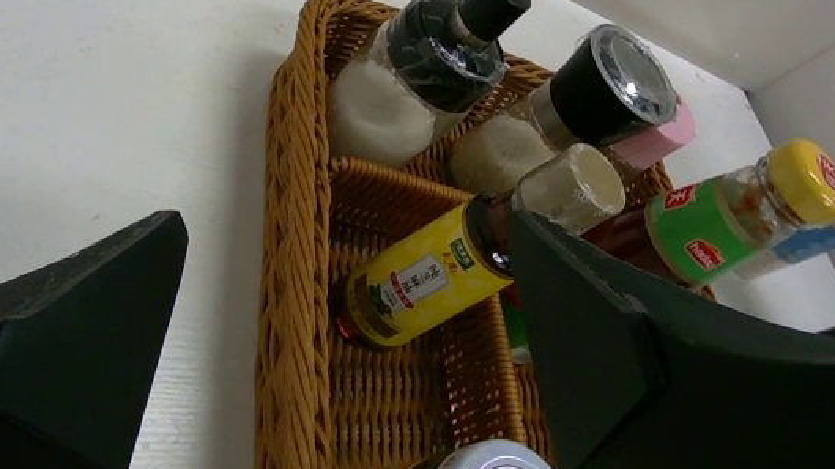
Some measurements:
* **the yellow label at (429, 277) camera range:** 0.25 m
* **the yellow label at (429, 277) physical width:** 0.04 m
* **the blue label at (827, 241) observed depth:** 0.50 m
